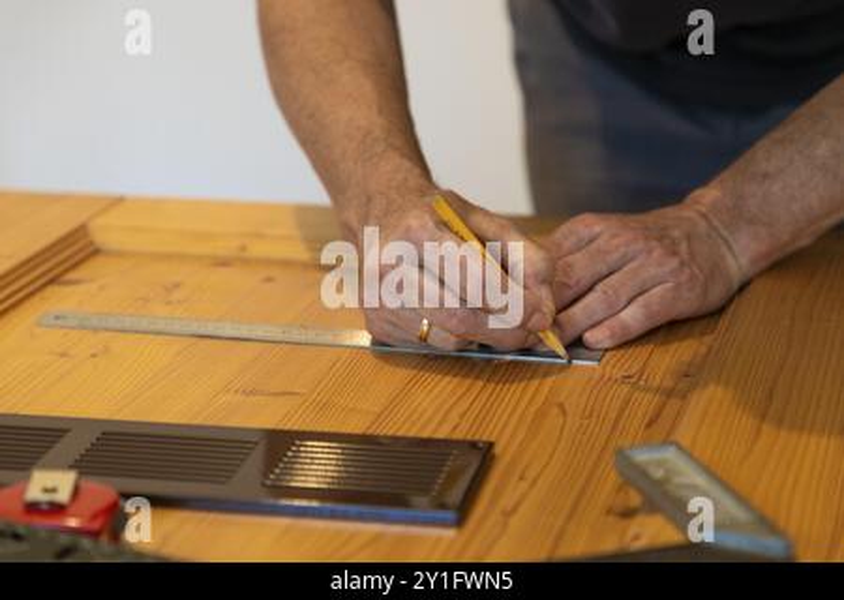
Of the yellow pencil and the metal ruler at (286,334), name the bigger one.
The metal ruler
If you stretched a string from the yellow pencil at (484,254) straight to the metal ruler at (286,334), how long would it be?
~0.5 feet
What's the z-distance of the metal ruler at (286,334) from the camera?
~4.7 feet
